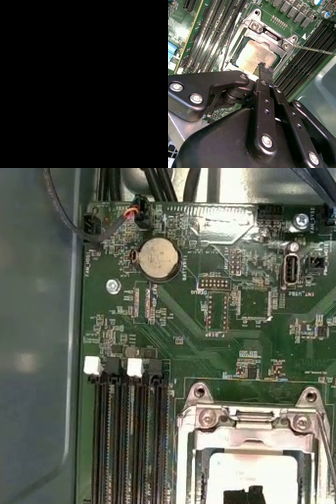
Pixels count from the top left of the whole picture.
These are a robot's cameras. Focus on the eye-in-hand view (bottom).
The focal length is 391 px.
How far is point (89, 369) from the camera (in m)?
0.18
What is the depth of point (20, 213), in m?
0.15
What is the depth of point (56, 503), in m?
0.18
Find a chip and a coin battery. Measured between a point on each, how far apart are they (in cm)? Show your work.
Chip: pixel (248, 470), depth: about 18.8 cm
Coin battery: pixel (160, 258), depth: about 19.2 cm
Offset across the image: about 11.2 cm
Depth offset = 19.2 - 18.8 = 0.4 cm
Straight-line distance = sqrt(offset across the image^2 + depth offset^2) = sqrt(11.2^2 + 0.4^2) = 11.2 cm
